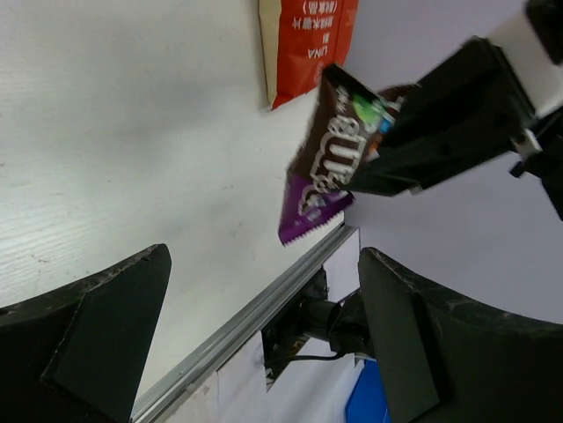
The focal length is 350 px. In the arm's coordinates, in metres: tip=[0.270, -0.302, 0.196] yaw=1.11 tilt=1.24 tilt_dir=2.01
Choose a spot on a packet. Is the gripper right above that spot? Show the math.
Packet: pixel (308, 33)
Where the gripper would land: (48, 232)
Gap right in the picture ≈ 0.247 m
Gap up in the picture ≈ 0.214 m
Picture right, in the arm's axes = (cos(yaw), sin(yaw)) = (cos(1.11), sin(1.11)) = (0.445, 0.896)
Picture up, in the arm's axes = (-sin(yaw), cos(yaw)) = (-0.896, 0.445)
Move = gap right × picture right + gap up × picture up = 0.247 × (0.445, 0.896) + 0.214 × (-0.896, 0.445) = (-0.082, 0.317) m
New position = tip + move = (0.270, -0.302) + (-0.082, 0.317) = (0.188, 0.015) m
Distance to move = √((-0.082)² + 0.317²) = 0.327 m
Lined up (within 0.02 m)? 0.327 ≥ 0.02, so no
